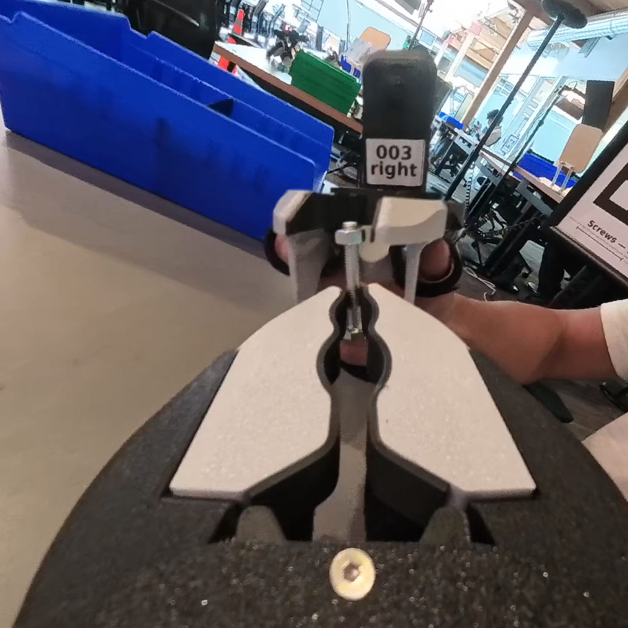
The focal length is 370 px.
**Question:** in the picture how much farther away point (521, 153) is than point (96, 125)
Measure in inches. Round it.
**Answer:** Around 89 inches deeper.

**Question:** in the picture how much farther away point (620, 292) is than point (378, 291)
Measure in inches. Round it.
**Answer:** Around 19 inches deeper.

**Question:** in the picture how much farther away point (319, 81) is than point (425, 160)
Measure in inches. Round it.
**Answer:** Around 51 inches deeper.

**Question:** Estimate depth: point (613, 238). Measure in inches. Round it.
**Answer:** 24 inches.

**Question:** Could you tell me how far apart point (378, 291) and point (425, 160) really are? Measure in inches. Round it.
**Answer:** I get 6 inches.

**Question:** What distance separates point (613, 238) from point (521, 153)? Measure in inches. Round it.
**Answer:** roughly 99 inches

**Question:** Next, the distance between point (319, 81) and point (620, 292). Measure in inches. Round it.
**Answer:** That's roughly 55 inches.

